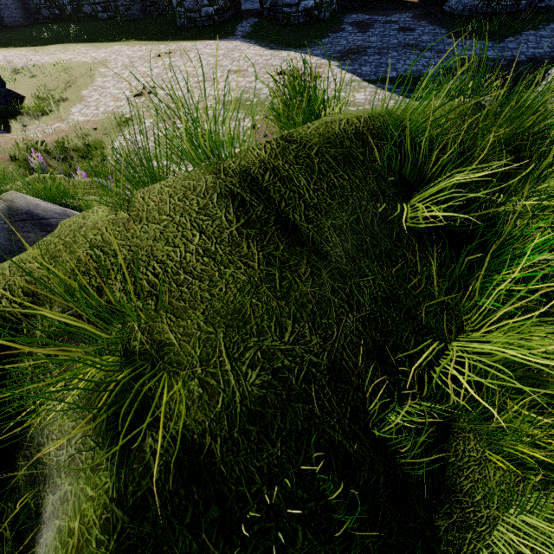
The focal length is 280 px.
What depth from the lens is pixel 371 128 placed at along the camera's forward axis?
8.46ft

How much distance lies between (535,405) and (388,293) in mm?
1146

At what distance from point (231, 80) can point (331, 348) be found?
15.5 m

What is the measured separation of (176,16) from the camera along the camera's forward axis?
2297 centimetres

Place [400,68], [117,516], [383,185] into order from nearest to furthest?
1. [117,516]
2. [383,185]
3. [400,68]

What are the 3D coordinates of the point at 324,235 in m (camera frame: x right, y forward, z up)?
(0.33, 1.93, 0.29)

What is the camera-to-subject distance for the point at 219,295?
5.17ft

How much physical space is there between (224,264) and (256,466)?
1.06 metres

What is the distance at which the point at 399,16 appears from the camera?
1806 centimetres

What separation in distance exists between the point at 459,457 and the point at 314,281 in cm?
145

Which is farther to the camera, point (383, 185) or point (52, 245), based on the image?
point (383, 185)

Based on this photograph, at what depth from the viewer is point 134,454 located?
122 centimetres

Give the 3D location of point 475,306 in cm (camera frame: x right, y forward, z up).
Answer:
(164, 228, -25)

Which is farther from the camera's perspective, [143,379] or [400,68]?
[400,68]

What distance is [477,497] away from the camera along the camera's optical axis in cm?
169

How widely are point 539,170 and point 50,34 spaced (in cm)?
3415

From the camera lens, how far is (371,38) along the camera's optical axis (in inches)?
629

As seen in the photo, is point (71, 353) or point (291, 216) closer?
point (71, 353)

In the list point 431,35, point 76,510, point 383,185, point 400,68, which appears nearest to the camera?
point 76,510

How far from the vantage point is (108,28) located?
22.3m

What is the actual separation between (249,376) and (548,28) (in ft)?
77.3

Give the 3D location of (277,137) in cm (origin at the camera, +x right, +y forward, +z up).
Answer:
(0, 221, 111)

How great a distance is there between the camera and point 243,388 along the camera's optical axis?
1.38 metres
